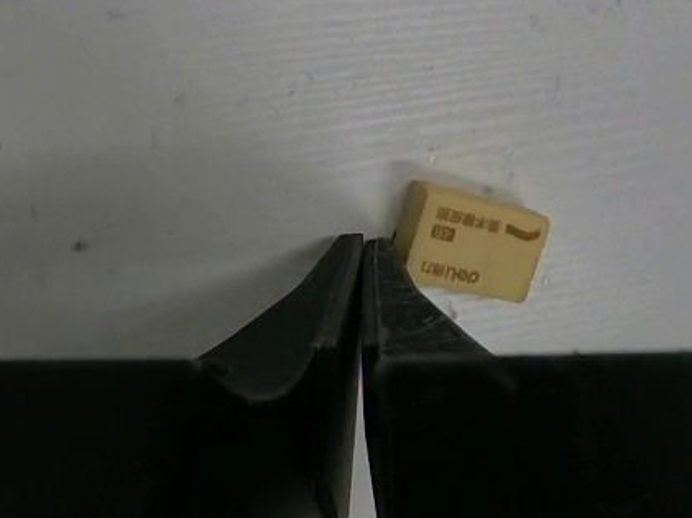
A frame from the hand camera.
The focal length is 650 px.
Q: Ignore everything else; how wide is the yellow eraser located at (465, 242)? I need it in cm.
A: The yellow eraser located at (465, 242): about 2.2 centimetres.
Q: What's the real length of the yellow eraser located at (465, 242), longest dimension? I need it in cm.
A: 3.5 centimetres end to end.
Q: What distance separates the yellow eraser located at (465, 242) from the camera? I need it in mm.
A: 149 millimetres or so.
